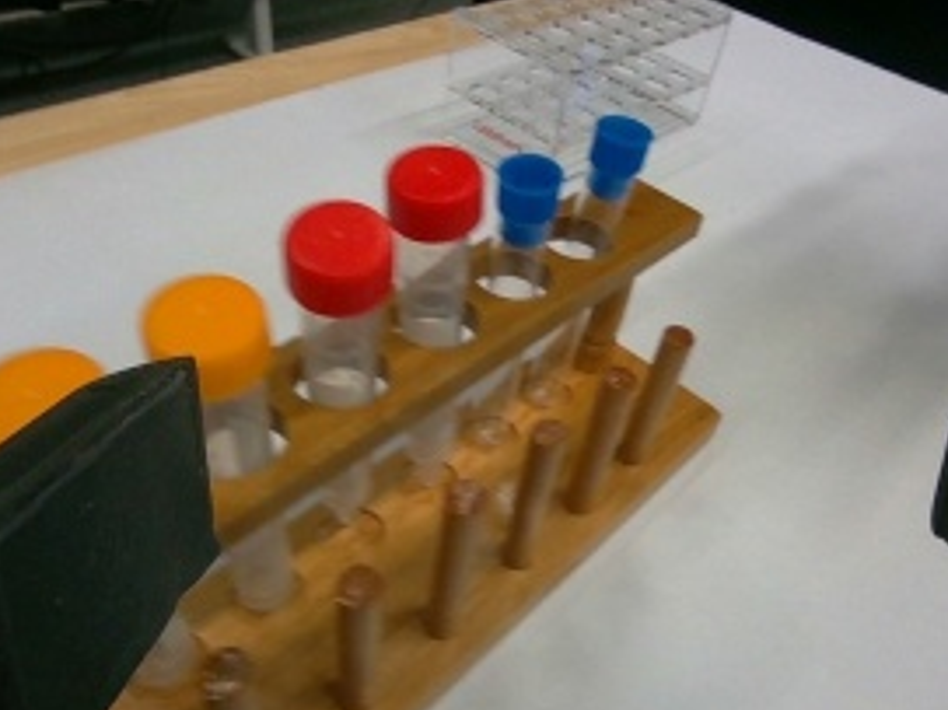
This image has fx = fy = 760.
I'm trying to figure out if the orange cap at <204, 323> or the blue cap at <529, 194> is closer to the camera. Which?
orange cap
